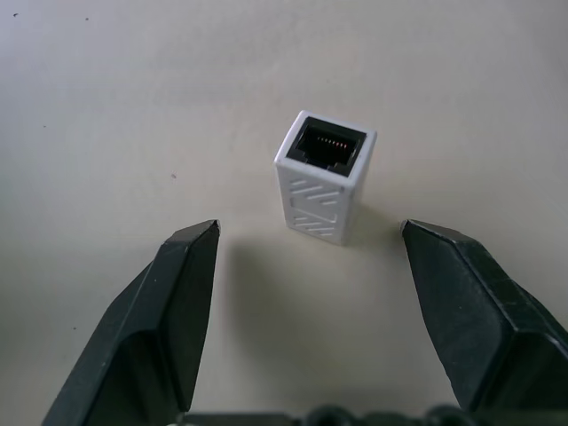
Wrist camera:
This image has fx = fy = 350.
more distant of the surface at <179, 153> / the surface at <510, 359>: The surface at <179, 153>.
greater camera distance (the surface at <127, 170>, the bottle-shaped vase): No bottle-shaped vase in this image.
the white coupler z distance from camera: 80 mm.
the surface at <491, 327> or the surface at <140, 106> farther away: The surface at <140, 106>.
